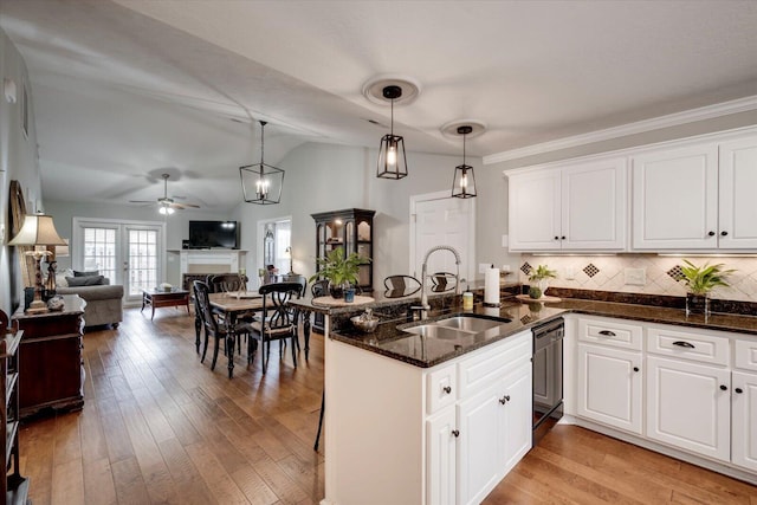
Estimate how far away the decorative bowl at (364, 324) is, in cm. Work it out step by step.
Edges: (350, 320), (378, 322)
Physical span ≈ 15.2 cm
Span in pixels = √((378 − 350)² + (322 − 320)²) = 28 px
Focal length ≈ 340 px
Depth = focal length × physical span ÷ span in pixels = 340 × 15.2 ÷ 28 = 184.6 cm
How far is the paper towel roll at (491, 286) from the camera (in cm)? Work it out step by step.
Edges: (492, 265), (492, 306)
Physical span ≈ 33.3 cm
Span in pixels = 306 − 265 = 41 px
Depth = focal length × physical span ÷ span in pixels = 340 × 33.3 ÷ 41 = 276.1 cm
